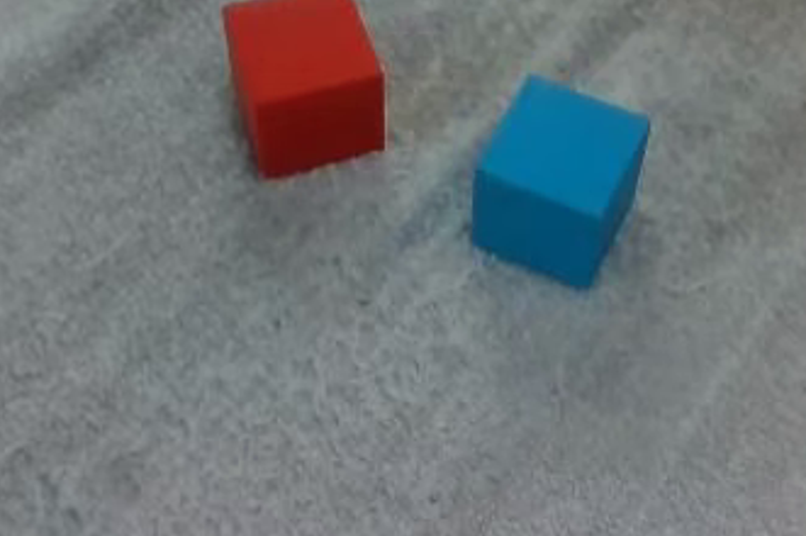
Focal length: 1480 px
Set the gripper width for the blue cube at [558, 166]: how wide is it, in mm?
48 millimetres
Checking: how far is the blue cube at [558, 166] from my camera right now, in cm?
43.2 centimetres
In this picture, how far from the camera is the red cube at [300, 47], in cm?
45.7 centimetres
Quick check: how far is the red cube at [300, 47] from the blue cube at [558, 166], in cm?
9.1 centimetres
